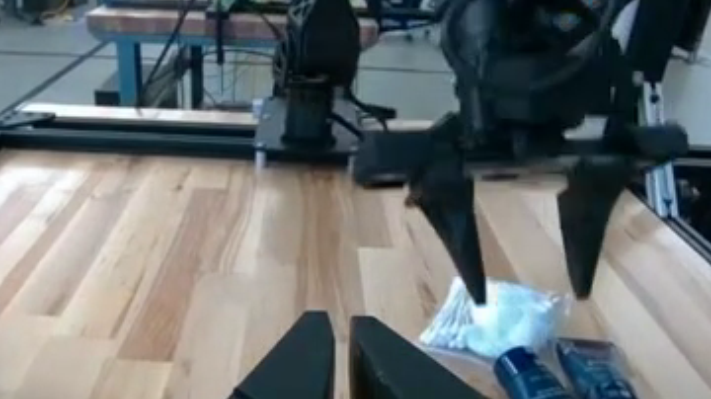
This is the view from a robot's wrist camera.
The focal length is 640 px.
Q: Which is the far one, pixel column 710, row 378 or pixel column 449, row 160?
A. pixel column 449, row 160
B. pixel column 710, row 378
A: B
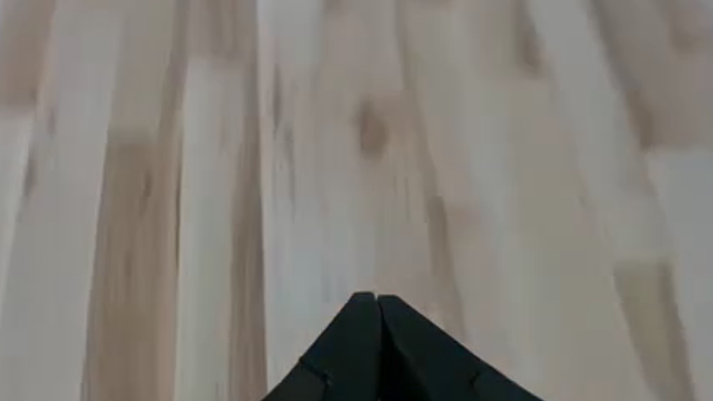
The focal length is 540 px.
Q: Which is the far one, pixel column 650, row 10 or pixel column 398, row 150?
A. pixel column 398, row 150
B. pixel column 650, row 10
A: B
